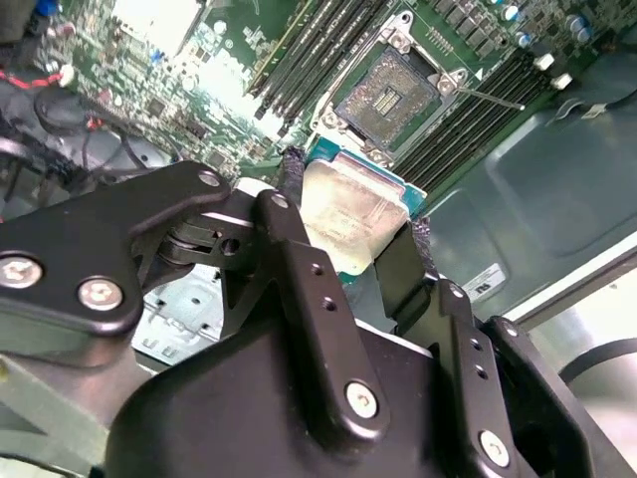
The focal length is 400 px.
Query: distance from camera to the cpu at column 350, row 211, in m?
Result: About 0.144 metres.
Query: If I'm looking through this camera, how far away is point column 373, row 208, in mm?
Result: About 143 millimetres.
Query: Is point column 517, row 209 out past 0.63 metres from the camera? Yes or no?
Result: No.
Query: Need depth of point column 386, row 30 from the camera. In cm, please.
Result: About 26.1 centimetres.
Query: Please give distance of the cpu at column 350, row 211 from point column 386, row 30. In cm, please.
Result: About 17.7 centimetres.
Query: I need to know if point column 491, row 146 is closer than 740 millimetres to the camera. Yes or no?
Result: Yes.
